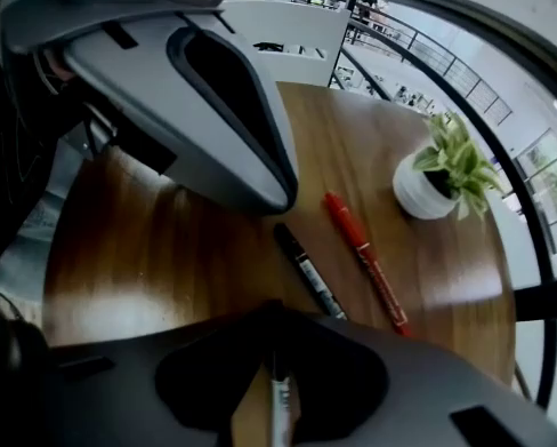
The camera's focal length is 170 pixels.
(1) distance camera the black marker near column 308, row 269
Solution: 0.113 meters.
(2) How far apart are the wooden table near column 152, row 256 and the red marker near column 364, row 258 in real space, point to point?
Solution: 0.161 meters.
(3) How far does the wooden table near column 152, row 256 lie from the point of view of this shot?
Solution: 0.113 meters.
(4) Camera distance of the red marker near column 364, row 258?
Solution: 0.118 meters.
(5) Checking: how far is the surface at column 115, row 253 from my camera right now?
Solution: 0.109 meters.
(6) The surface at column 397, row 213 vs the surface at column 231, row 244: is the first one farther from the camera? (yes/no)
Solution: Yes.
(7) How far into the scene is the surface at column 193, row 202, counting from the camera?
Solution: 0.133 meters.
